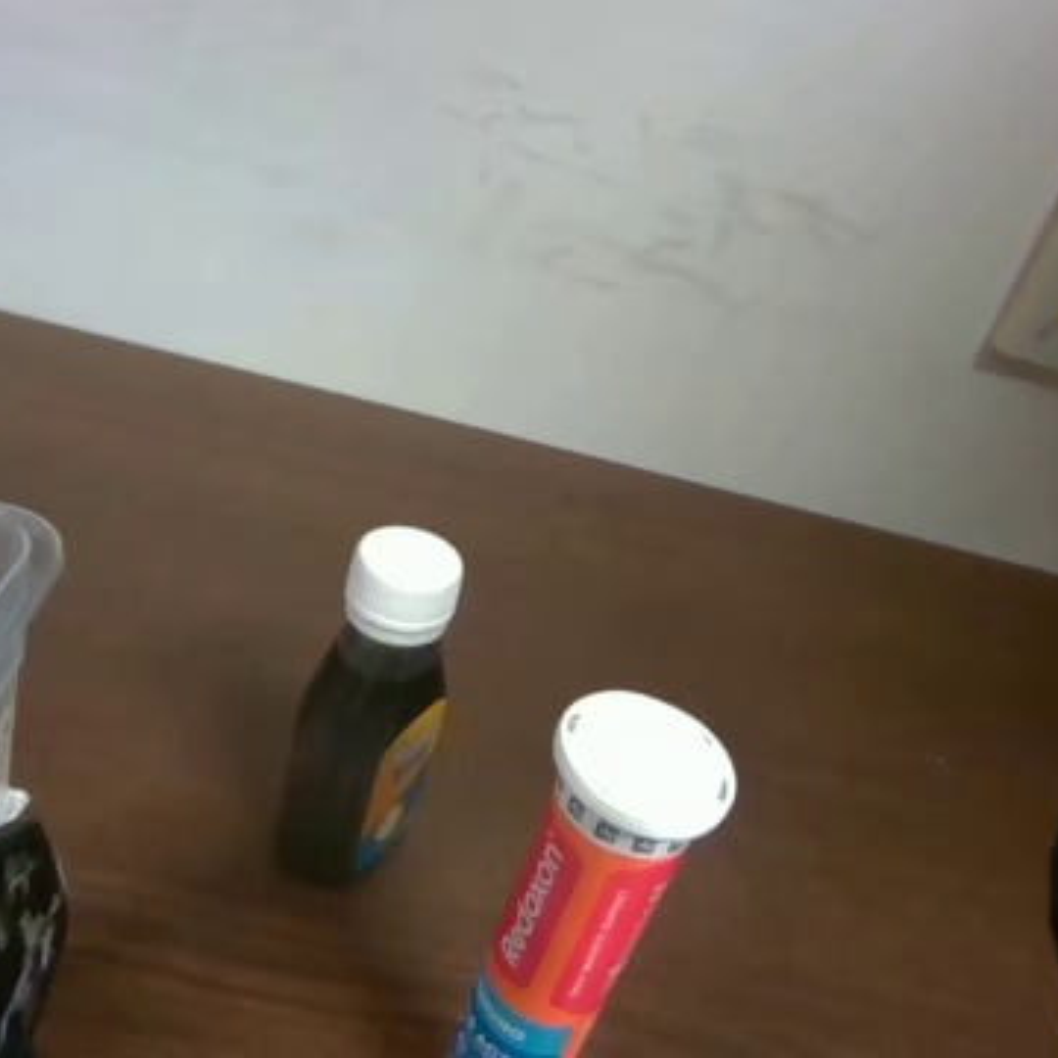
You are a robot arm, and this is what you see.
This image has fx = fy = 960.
Input: How much is the width of the cap located at (404,568), in meters?
Output: approx. 0.029m
Input: How about the dark bottle, does it exceed 0.02m across? Reply YES or NO.
Output: YES
